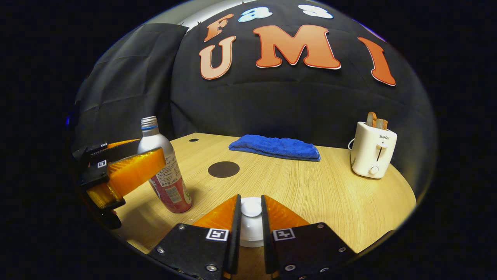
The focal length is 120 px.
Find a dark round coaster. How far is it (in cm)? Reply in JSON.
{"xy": [223, 169], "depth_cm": 35.4}
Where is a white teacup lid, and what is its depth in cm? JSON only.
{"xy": [251, 207], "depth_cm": 11.9}
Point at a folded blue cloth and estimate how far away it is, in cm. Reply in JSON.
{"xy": [275, 147], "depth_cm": 45.9}
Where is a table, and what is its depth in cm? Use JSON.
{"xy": [330, 194], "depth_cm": 21.7}
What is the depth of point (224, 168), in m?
0.36
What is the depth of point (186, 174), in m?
0.32
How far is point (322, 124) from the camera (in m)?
0.46
